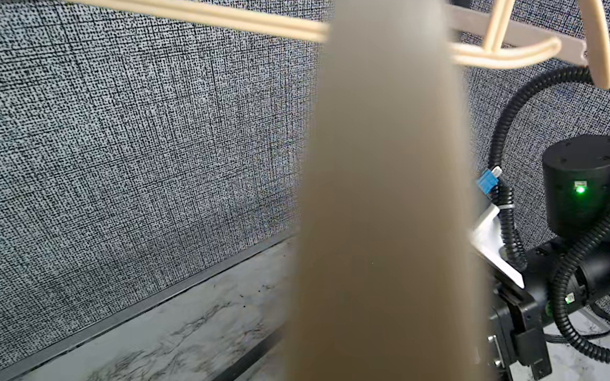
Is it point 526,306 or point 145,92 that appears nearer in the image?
point 526,306

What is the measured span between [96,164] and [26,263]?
0.16m

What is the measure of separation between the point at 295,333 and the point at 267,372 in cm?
53.5

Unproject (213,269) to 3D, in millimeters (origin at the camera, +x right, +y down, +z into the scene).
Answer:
(-160, 138, 683)

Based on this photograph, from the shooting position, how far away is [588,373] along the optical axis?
51.7 centimetres

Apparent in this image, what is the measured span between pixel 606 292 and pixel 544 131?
48.0cm

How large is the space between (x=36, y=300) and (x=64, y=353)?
0.08m

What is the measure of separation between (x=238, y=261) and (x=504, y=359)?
0.53 metres

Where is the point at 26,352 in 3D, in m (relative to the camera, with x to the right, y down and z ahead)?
(-0.403, 0.226, 0.589)

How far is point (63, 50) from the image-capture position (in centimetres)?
44.6

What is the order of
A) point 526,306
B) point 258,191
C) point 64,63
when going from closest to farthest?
point 526,306, point 64,63, point 258,191

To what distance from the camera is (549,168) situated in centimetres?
22.4

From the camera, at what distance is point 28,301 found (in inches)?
22.23

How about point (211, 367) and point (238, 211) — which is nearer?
point (211, 367)

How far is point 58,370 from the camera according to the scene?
55.4 centimetres

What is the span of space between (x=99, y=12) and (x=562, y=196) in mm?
498

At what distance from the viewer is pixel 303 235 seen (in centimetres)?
6.9

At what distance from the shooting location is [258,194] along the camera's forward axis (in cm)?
69.6

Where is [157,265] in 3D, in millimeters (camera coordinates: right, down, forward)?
(-243, 122, 647)

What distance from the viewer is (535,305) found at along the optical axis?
0.23 m

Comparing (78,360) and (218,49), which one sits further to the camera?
(78,360)

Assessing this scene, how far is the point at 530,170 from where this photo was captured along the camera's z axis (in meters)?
0.66

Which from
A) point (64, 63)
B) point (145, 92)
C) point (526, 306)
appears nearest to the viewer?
point (526, 306)
